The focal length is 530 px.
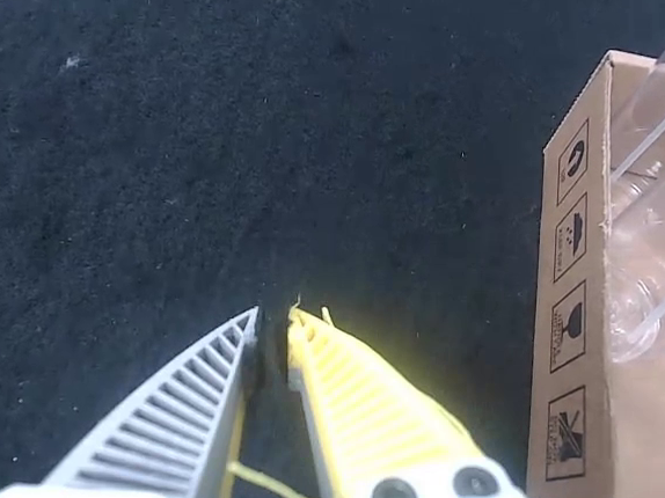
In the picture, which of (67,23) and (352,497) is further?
(67,23)

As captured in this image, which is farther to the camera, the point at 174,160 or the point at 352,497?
the point at 174,160

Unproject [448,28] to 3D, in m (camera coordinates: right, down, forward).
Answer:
(0.055, -0.105, 0.251)

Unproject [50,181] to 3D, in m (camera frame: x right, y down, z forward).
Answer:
(-0.107, -0.026, 0.198)

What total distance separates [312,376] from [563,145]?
0.144 m

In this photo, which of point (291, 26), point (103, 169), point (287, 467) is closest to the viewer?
point (287, 467)

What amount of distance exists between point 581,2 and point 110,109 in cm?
23.1

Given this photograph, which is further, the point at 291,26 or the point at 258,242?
the point at 291,26

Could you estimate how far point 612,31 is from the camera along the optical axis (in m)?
0.258

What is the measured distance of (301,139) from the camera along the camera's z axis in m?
0.215

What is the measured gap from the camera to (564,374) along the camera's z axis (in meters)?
0.153

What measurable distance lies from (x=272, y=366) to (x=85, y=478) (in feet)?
0.289

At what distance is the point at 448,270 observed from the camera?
19.4cm

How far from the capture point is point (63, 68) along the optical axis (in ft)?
0.738

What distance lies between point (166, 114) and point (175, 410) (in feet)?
0.494

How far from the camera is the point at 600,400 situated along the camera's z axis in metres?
0.130

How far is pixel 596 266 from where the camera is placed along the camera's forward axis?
0.151m

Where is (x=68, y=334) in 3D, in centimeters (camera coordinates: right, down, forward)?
(-8.7, 2.8, 17.4)

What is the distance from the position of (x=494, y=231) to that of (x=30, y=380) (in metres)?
0.169

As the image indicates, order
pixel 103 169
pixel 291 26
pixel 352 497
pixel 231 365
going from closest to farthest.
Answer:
pixel 352 497
pixel 231 365
pixel 103 169
pixel 291 26

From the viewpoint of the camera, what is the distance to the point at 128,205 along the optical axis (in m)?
0.196

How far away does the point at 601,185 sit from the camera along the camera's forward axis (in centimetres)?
15.9
